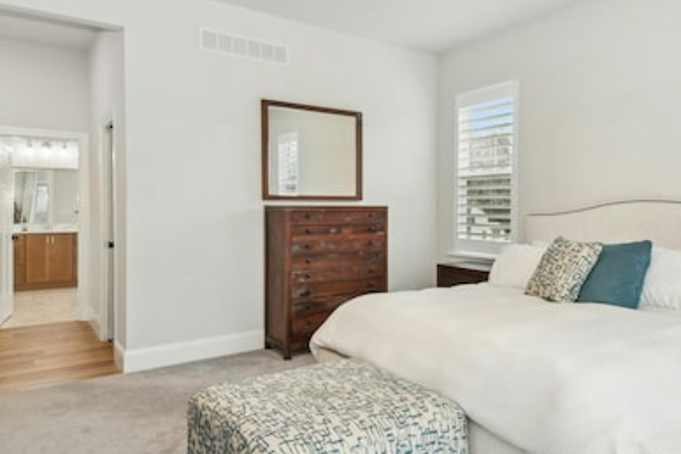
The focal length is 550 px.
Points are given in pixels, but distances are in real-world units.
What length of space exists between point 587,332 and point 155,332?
3.25 metres

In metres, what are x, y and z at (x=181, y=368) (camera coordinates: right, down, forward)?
(-1.18, 1.08, 4.24)

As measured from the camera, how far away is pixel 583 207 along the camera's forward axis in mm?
4131

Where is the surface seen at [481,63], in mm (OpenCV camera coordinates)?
(1339, -1523, 5179)

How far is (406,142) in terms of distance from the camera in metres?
5.57

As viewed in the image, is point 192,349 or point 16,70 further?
point 16,70

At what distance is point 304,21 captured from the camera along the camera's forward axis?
4.93 meters

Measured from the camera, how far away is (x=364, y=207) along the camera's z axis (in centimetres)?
475

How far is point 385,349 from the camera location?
103 inches

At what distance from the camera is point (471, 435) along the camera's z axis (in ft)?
6.90

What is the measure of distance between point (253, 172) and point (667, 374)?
11.9 feet

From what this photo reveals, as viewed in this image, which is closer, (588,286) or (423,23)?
(588,286)

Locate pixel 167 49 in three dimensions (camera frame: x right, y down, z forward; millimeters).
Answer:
(-1275, -1315, 4388)

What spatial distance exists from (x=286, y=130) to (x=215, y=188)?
82 centimetres

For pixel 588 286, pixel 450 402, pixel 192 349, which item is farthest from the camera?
pixel 192 349

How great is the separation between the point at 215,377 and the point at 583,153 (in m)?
3.25

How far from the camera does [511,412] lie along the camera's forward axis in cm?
187

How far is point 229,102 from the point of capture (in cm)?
463

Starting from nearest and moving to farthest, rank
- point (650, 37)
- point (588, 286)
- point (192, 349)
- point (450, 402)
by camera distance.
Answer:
point (450, 402)
point (588, 286)
point (650, 37)
point (192, 349)

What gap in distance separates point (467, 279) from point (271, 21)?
2742 millimetres

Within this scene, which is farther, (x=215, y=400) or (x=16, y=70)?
(x=16, y=70)

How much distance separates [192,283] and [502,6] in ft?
10.8

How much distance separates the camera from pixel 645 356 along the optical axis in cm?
184
